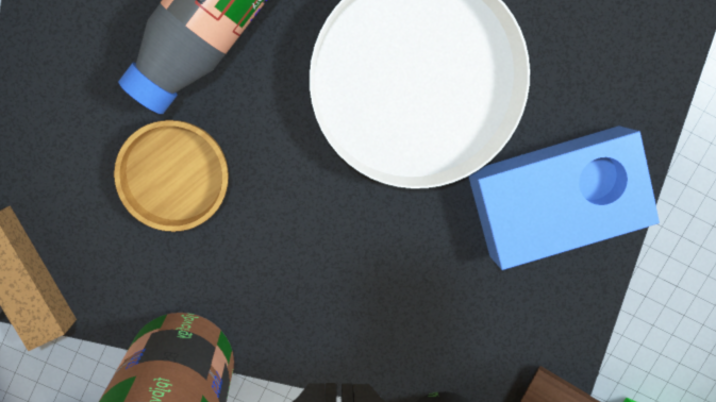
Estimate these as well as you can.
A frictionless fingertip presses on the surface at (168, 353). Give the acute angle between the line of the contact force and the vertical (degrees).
90°
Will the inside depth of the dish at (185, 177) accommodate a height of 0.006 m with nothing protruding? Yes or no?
Yes
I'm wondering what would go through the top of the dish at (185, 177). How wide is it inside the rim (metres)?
0.060 m
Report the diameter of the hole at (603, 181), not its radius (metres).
0.029 m
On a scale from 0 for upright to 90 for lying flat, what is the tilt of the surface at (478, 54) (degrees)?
90°
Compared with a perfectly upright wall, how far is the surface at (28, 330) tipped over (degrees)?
90°
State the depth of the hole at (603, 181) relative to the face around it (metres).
0.015 m
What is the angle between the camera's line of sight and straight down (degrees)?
13°
